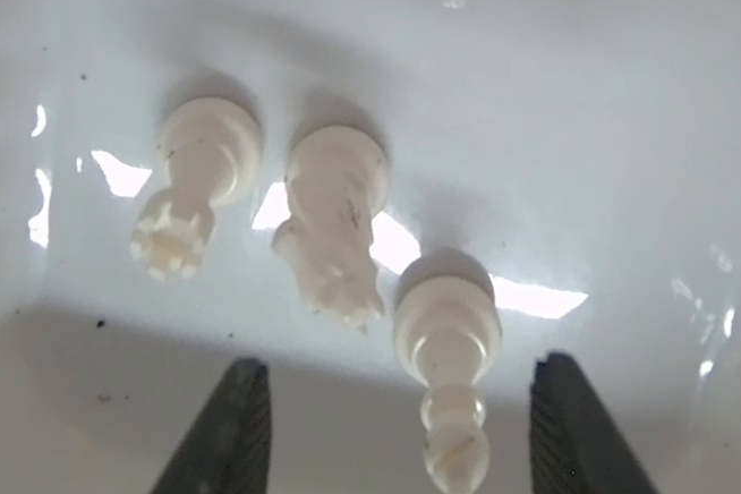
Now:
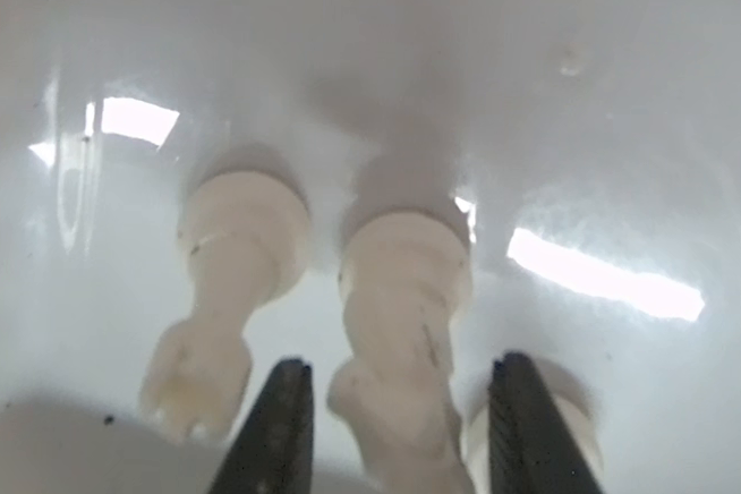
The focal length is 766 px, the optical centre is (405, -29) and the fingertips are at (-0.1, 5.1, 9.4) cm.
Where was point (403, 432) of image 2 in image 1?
[331, 265]
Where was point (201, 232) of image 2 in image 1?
[174, 141]
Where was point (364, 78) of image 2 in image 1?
[298, 18]
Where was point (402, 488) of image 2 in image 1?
[329, 299]
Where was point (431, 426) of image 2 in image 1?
[353, 265]
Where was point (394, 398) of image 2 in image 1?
[324, 243]
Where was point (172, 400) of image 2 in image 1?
[153, 246]
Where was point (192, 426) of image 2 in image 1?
[168, 262]
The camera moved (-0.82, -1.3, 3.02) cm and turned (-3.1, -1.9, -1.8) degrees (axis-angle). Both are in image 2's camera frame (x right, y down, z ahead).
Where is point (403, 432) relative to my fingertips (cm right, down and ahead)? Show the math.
In image 1: (331, 265)
Lens distortion: small
With the camera's turn undone = (331, 265) rotated by (3.1, 1.9, 1.8) degrees = (349, 216)
Disparity in y = 216 − 432 = -216 px
Pixels from centre = 216 − (-29) = 245 px
Depth = (focal length × move down − pixels from centre × move ahead) / disparity = (766 × (-1.3) − 245 × 3.02) / (-216) = (-995.8 − 739.9) / (-216) = -1735.7 / (-216) = 8.0 cm
Right of the camera ≈ 0.0 cm
Down from the camera ≈ 4.5 cm
Offset = (right, down, depth) − fingertips = (0.0, 4.5, 8.0) − (-0.1, 5.1, 9.4) = (0.1, -0.6, -1.4) cm
Would the fingertips close on that exact spot? maybe
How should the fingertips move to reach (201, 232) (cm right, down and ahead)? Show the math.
In image 1: (174, 141)
Lens distortion: small
With the camera's turn undone = (174, 141) rotated by (3.1, 1.9, 1.8) degrees = (199, 90)
Disparity in y = 90 − 232 = -142 px
Pixels from centre = 90 − (-29) = 119 px
Depth = (focal length × move down − pixels from centre × move ahead) / disparity = (766 × (-1.3) − 119 × 3.02) / (-142) = (-995.8 − 359.38) / (-142) = -1355.18 / (-142) = 9.5 cm
Right of the camera ≈ -2.6 cm
Down from the camera ≈ 3.1 cm
Offset = (right, down, depth) − fingertips = (-2.6, 3.1, 9.5) − (-0.1, 5.1, 9.4) = (-2.5, -2.0, 0.1) cm
Would the fingertips close on that exact spot? maybe
